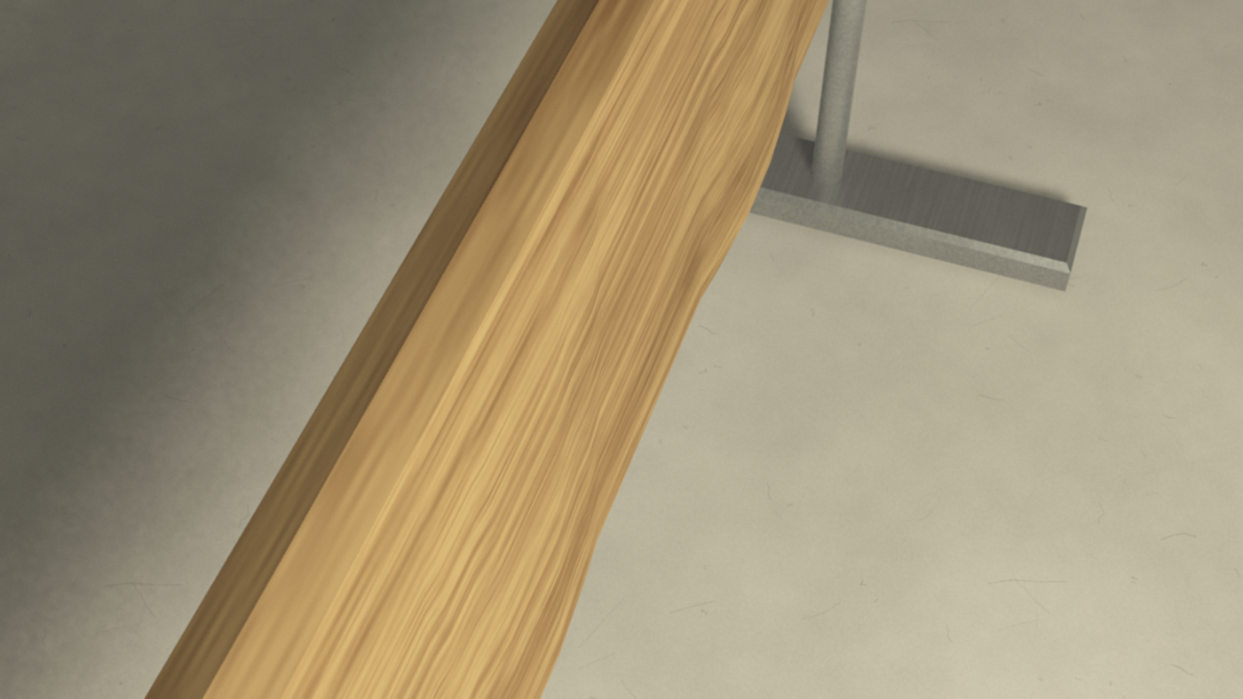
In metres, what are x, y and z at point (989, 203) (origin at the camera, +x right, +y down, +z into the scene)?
(0.114, -0.045, 0.566)

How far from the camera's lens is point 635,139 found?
28.1 cm

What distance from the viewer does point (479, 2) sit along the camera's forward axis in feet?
2.121

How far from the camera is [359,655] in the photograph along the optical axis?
21.5 cm

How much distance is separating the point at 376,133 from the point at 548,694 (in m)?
0.218

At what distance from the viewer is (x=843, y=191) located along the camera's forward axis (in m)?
0.569

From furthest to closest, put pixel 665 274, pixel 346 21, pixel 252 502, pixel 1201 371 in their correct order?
pixel 346 21, pixel 1201 371, pixel 252 502, pixel 665 274

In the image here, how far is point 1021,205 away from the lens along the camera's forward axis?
565 millimetres

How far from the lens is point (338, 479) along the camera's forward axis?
0.211m

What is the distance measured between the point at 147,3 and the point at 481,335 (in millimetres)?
455

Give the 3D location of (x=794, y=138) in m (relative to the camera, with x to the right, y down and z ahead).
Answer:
(0.055, -0.067, 0.584)

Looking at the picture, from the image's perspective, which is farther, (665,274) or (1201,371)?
(1201,371)

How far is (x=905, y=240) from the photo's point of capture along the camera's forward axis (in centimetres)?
56.2

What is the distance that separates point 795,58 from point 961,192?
7.40 inches

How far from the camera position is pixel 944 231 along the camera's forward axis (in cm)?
55.8

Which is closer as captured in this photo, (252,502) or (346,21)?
(252,502)

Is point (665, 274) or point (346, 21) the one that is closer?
point (665, 274)

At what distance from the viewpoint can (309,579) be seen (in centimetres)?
20.3

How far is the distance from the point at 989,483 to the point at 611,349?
0.782ft

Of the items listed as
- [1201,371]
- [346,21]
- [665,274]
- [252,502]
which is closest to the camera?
[665,274]

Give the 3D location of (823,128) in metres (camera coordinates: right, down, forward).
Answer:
(0.061, -0.067, 0.555)

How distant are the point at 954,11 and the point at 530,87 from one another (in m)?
0.419

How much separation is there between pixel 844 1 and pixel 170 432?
0.744 ft
